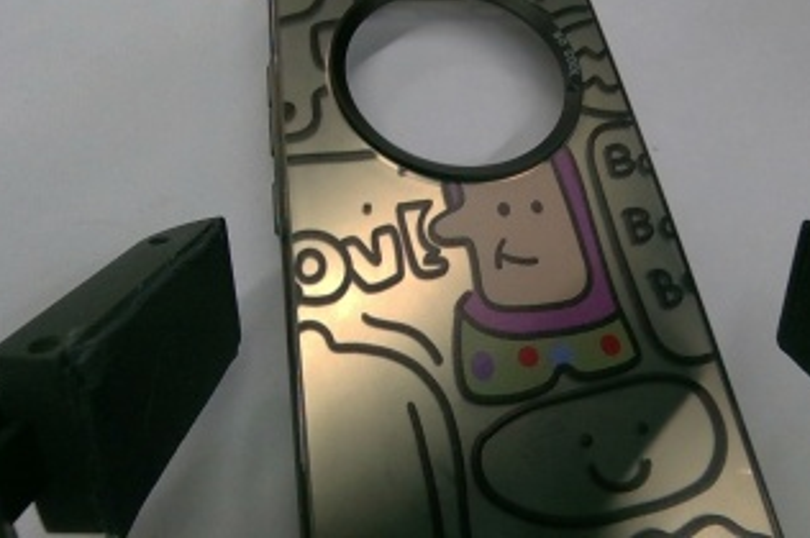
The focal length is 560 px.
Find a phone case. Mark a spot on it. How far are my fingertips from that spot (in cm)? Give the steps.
Where the fingertips would meet: pixel (498, 240), depth ≈ 11.2 cm
Phone case: pixel (513, 403), depth ≈ 9.5 cm
Forward = object depth - fingertip depth = 9.5 - 11.2 = -1.7 cm
Right of the fingertips ≈ 0.1 cm
Down from the fingertips ≈ 2.8 cm
Straight-line distance = sqrt(forward^2 + right^2 + down^2) = sqrt((-1.7)^2 + 0.1^2 + 2.8^2) = 3.3 cm
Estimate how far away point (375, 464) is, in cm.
8.8
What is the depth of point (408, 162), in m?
0.111
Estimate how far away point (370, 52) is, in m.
0.137
